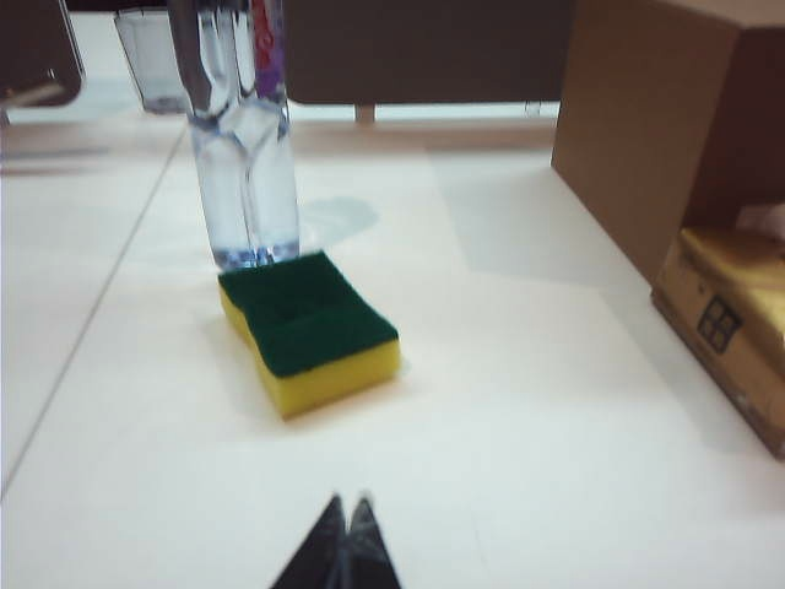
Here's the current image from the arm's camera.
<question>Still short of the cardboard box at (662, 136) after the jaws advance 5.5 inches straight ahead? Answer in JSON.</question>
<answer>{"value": true}</answer>
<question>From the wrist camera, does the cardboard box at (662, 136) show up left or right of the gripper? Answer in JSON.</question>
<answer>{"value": "right"}</answer>
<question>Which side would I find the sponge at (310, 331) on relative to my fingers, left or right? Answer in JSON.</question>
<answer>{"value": "left"}</answer>
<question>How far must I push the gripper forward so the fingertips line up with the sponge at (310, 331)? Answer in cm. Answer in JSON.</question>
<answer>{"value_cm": 18.3}</answer>
